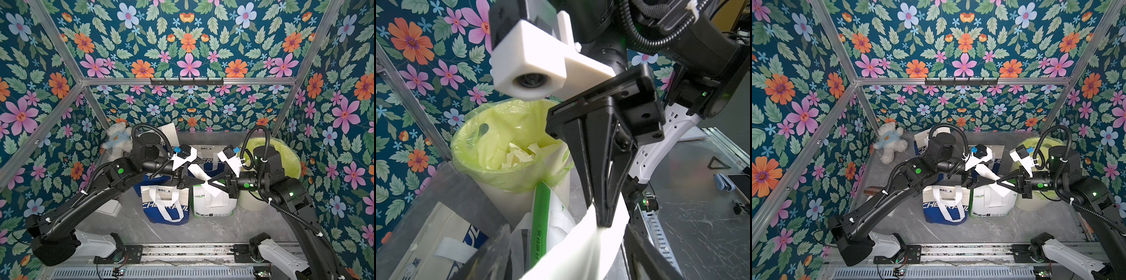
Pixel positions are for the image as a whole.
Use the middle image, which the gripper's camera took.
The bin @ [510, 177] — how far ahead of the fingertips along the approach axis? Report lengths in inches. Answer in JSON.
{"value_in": 6.5}
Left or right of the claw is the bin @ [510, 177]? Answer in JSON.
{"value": "left"}
